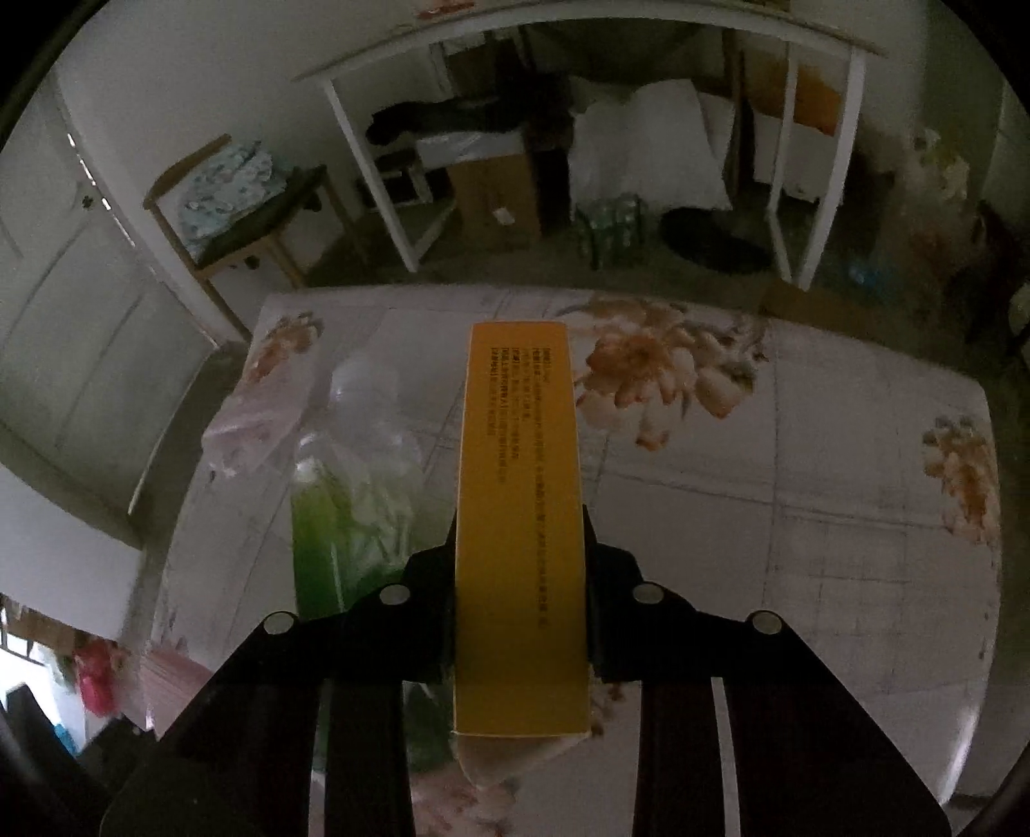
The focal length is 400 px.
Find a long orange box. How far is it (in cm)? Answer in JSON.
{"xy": [519, 509], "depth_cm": 8.8}
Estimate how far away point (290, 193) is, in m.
0.68
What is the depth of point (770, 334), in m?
0.20
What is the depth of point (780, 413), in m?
0.17
